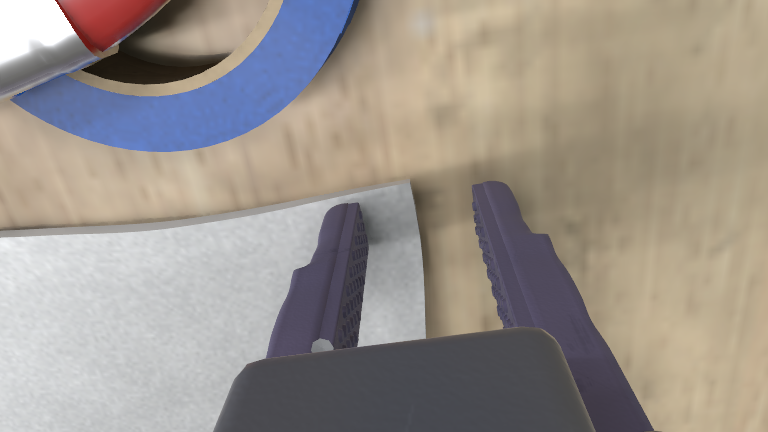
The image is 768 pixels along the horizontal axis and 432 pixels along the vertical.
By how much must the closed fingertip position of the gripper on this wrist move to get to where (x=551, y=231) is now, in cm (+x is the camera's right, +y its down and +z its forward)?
(4.5, 0.5, 0.8)

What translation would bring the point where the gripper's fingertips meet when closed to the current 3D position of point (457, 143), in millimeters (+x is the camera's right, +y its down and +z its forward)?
(12, -23, -5)

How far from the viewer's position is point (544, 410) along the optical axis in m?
0.040

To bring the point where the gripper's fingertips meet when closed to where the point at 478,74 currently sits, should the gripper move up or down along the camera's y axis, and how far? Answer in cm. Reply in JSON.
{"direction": "up", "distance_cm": 4.2}

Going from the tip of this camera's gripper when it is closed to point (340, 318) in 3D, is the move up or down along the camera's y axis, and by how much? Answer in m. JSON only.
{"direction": "down", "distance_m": 0.022}

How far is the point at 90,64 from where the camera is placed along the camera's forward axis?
0.125 meters

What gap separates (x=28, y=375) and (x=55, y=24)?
0.155 m

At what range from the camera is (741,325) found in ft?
0.622

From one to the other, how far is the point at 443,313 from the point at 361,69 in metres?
0.091

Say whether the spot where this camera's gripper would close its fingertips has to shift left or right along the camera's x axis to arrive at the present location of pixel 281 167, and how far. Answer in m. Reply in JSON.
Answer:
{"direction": "left", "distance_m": 0.044}

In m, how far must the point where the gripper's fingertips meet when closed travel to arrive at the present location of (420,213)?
0.006

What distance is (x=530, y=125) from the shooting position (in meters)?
0.161

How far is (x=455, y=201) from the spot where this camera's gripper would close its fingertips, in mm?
14

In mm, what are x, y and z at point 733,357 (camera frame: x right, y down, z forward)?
(130, 52, 196)

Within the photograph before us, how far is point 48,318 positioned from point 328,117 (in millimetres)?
130

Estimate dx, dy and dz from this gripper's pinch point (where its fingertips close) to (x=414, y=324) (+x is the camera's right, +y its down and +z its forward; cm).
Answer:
(0.0, 3.8, 1.9)

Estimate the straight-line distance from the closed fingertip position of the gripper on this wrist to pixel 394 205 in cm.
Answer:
0.8

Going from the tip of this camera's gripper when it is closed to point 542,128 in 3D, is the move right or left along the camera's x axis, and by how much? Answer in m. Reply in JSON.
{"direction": "right", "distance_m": 0.037}

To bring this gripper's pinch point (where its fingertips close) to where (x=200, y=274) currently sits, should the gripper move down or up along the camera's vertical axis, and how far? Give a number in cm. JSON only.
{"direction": "down", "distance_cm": 2.0}

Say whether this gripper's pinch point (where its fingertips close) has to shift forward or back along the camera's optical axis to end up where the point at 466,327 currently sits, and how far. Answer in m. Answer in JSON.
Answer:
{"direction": "forward", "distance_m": 0.026}
